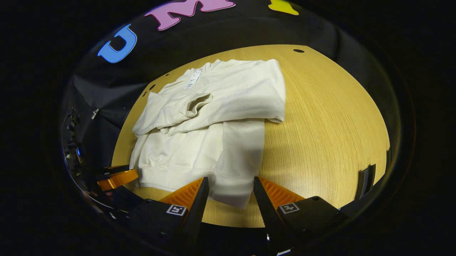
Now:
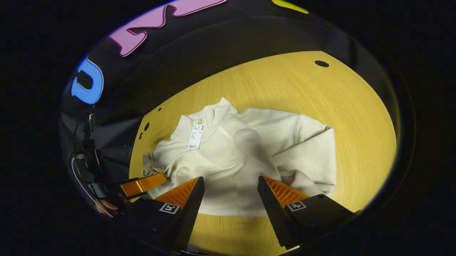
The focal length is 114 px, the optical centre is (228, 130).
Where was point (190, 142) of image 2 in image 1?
[191, 79]
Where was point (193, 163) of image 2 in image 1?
[190, 87]
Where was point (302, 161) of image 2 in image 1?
[256, 71]
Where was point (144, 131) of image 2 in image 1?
[148, 90]
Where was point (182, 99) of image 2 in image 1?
[188, 64]
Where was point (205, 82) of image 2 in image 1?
[208, 55]
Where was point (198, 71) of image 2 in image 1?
[205, 46]
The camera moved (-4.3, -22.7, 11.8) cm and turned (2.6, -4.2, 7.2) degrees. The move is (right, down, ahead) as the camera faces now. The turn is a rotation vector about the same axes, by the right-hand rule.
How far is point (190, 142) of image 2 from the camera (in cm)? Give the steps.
Match in image 1: (191, 79)
Lens distortion: too large to triangulate
Depth ≈ 29.3 cm
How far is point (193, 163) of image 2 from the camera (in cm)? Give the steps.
Match in image 1: (190, 87)
Lens distortion: too large to triangulate
Depth ≈ 25.4 cm
